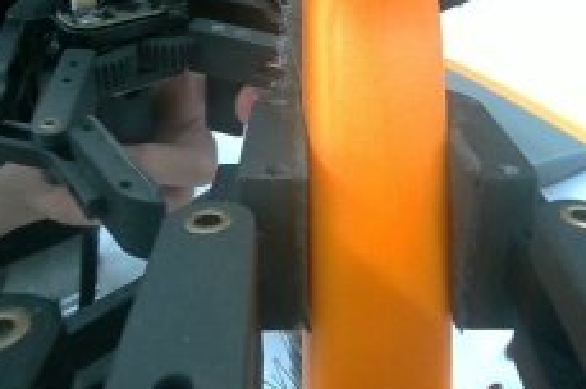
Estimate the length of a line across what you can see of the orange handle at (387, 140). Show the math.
Physical size ~ 2.1 cm
Edge pixels: (308, 140), (443, 140)
Size in pixels = 443 - 308 = 135 px
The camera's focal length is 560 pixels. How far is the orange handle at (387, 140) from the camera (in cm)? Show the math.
Distance = focal length * physical size / size in pixels = 560 * 2.1 / 135 = 8.7 cm
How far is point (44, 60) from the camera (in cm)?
21.2
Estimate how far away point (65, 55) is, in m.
0.19
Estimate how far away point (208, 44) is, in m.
0.22
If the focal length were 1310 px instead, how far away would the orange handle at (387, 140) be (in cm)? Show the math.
Distance = focal length * physical size / size in pixels = 1310 * 2.1 / 135 = 20.4 cm
